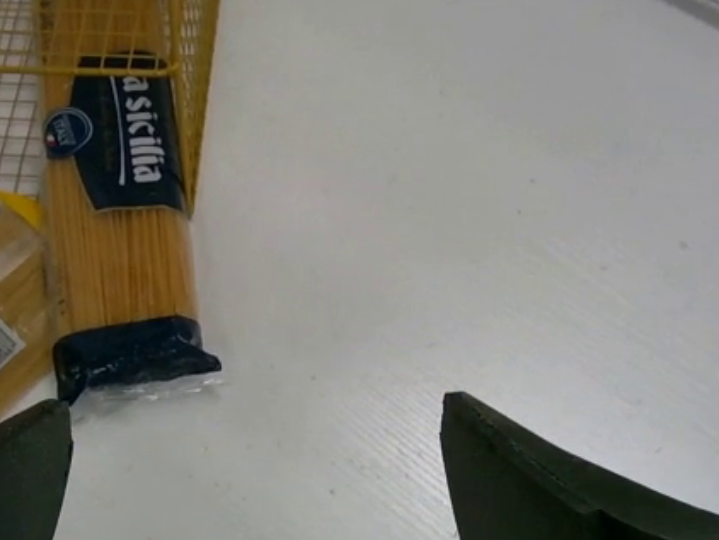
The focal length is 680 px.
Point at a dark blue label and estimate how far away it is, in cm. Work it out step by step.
Location: (126, 164)
Edge pixels: (46, 146), (176, 142)
Span in pixels = √((176 − 46)² + (146 − 142)²) = 130 px
True span ≈ 6.6 cm
Depth = focal length × true span ÷ span in pixels = 680 × 6.6 ÷ 130 = 34.5 cm
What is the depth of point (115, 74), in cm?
33.8
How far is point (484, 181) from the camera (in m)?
0.370
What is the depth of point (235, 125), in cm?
38.7
